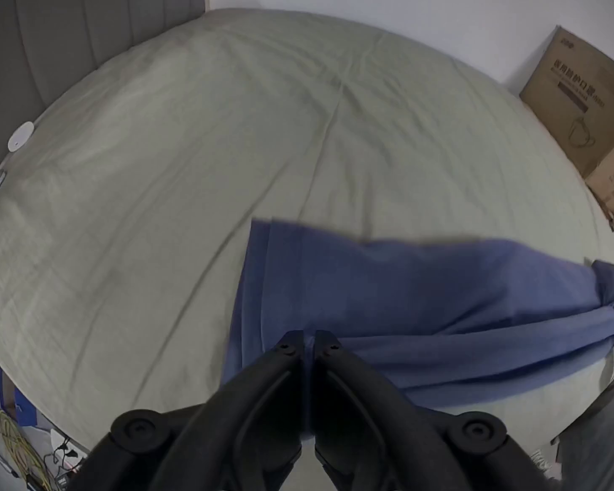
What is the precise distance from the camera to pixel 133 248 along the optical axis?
5.67 inches

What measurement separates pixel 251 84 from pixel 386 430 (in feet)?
1.138

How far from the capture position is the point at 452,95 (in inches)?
14.63

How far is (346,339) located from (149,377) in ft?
0.405

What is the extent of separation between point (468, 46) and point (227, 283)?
1.236m

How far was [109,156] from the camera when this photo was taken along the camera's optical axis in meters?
0.180

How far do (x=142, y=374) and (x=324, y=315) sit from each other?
0.394 ft

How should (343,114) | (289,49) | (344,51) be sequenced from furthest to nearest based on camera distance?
(344,51), (289,49), (343,114)

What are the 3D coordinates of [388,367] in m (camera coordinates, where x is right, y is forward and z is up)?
(0.050, 0.131, -0.076)

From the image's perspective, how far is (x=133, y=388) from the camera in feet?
0.340

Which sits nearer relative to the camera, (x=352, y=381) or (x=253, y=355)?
(x=352, y=381)

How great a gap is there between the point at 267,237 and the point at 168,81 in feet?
0.991

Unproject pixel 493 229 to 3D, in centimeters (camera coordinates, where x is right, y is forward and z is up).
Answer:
(19.8, 20.5, 1.4)

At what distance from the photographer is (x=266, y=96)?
250 millimetres

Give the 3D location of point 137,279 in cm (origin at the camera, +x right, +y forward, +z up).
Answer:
(-11.4, 13.5, -2.5)

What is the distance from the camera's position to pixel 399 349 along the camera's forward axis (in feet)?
0.443

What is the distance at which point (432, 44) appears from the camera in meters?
0.669

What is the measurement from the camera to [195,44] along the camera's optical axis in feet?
1.106

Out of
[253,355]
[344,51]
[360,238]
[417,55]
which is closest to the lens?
[253,355]

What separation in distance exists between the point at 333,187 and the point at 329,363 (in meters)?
0.147

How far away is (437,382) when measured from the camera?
12.8 centimetres

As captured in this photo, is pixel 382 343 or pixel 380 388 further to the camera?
pixel 382 343

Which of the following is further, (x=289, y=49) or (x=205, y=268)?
(x=289, y=49)
